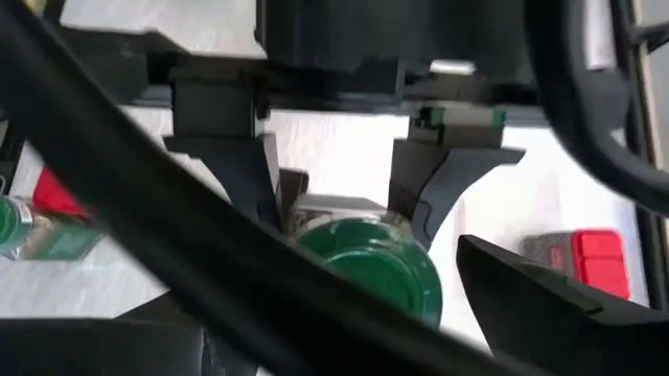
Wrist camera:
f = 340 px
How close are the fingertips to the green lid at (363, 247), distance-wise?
about 2.2 centimeters
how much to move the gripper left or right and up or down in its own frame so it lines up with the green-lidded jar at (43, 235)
26.1 centimeters left and 7.9 centimeters down
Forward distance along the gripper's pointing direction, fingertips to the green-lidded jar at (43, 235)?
about 15.4 centimeters
